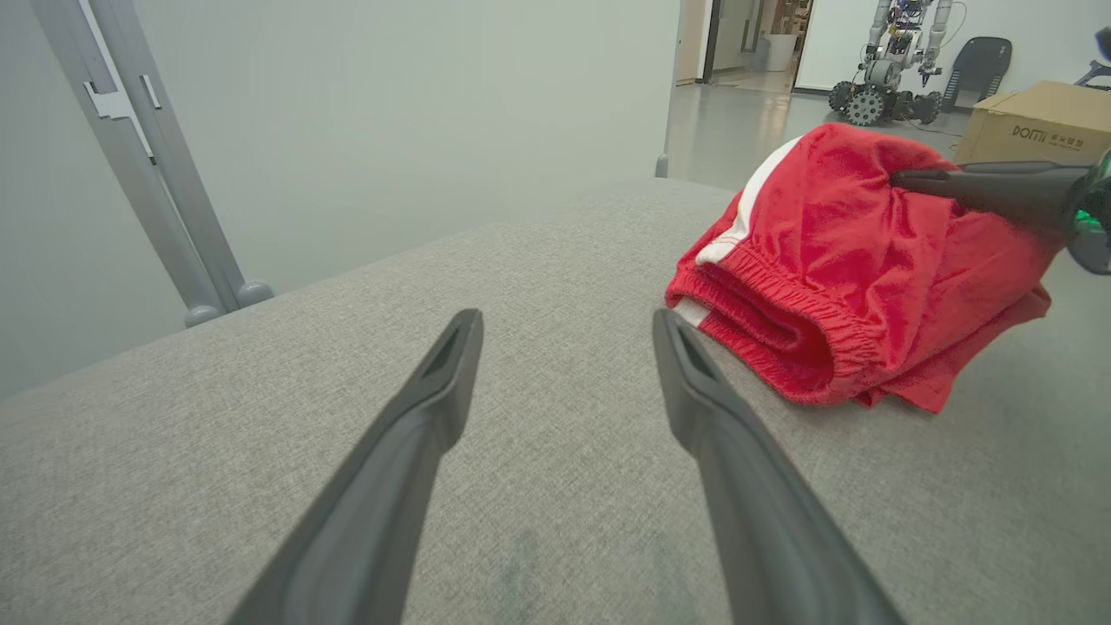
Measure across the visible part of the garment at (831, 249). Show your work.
Real size: about 14.6 cm
Endpoints: (748, 184), (971, 359)
Size in pixels = sqrt((971 - 748)^2 + (359 - 184)^2) = 283 px
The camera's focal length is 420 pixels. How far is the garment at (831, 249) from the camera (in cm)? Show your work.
Distance = focal length * real size / size in pixels = 420 * 14.6 / 283 = 21.7 cm
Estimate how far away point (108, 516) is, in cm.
15.5
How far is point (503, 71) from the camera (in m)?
0.736
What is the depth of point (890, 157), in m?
0.231
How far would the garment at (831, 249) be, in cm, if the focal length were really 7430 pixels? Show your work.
Distance = focal length * real size / size in pixels = 7430 * 14.6 / 283 = 383.3 cm
